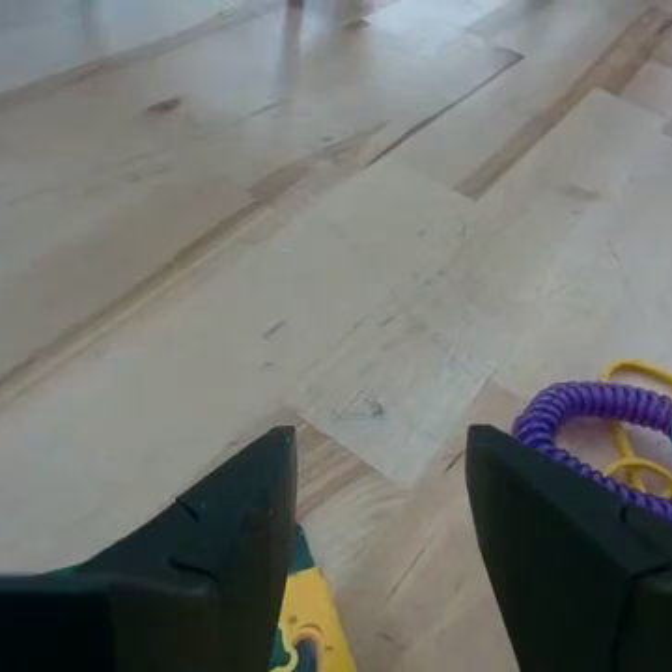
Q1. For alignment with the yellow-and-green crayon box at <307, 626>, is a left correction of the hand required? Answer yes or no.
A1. yes

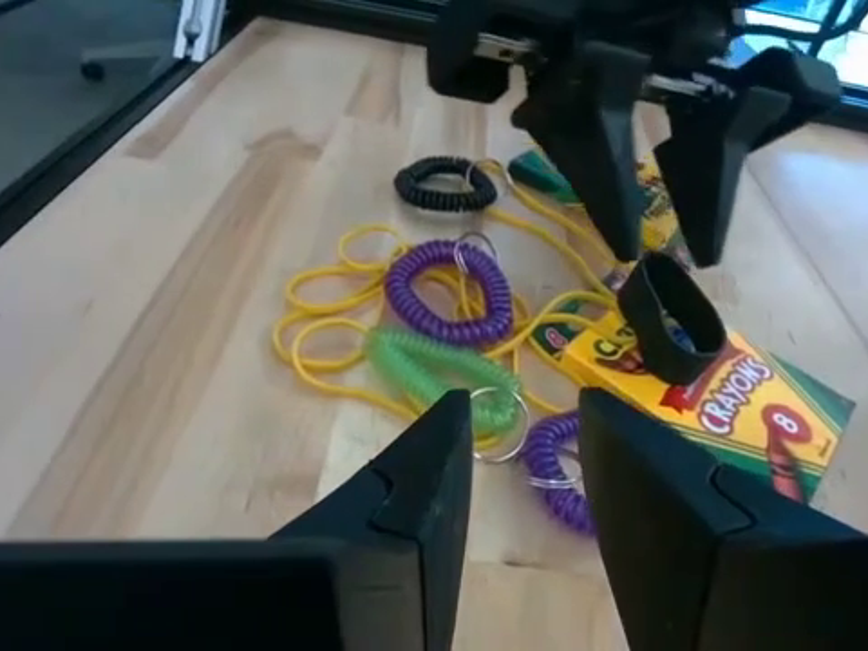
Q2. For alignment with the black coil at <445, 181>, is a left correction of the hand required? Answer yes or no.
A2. yes

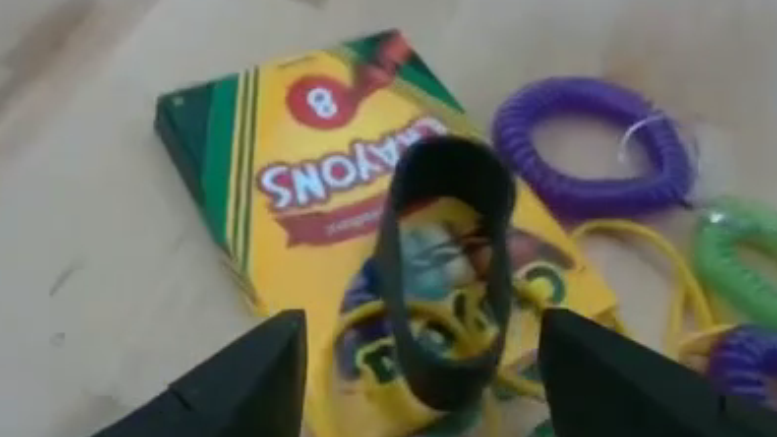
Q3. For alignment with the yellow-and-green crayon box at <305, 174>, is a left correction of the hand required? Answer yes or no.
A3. yes

